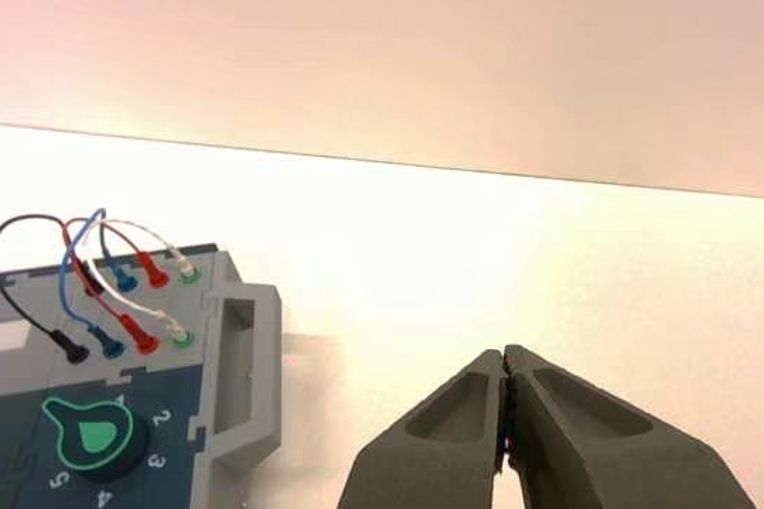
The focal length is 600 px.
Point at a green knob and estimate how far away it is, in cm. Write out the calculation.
Pixel: (99, 427)
Opposite edges: (91, 479), (95, 403)
Apparent span = sqrt((95 - 91)**2 + (479 - 403)**2) = 76 px
True span ~ 4.4 cm
Depth = focal length * true span / apparent span = 600 * 4.4 / 76 = 34.7 cm
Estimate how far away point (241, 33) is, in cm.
55.9
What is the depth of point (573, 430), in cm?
9.1
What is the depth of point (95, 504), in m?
0.34
